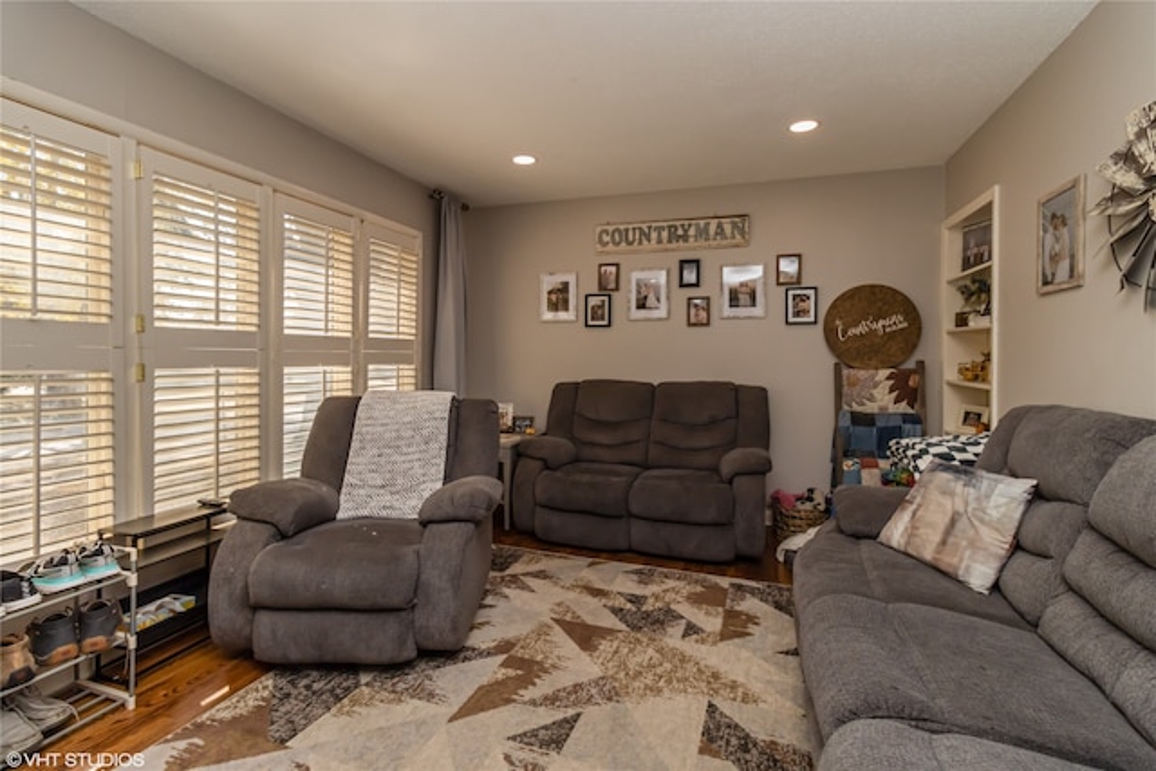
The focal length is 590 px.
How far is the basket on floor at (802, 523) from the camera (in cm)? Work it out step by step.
Opposite edges: (771, 515), (827, 515)
Real size ≈ 35.6 cm
Apparent size = 827 − 771 = 56 px
Distance = focal length × real size / apparent size = 590 × 35.6 / 56 = 375.1 cm
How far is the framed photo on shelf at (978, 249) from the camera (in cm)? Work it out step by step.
Opposite edges: (976, 222), (975, 267)
Real size ≈ 26.3 cm
Apparent size = √((976 − 975)² + (267 − 222)²) = 45 px
Distance = focal length × real size / apparent size = 590 × 26.3 / 45 = 344.8 cm
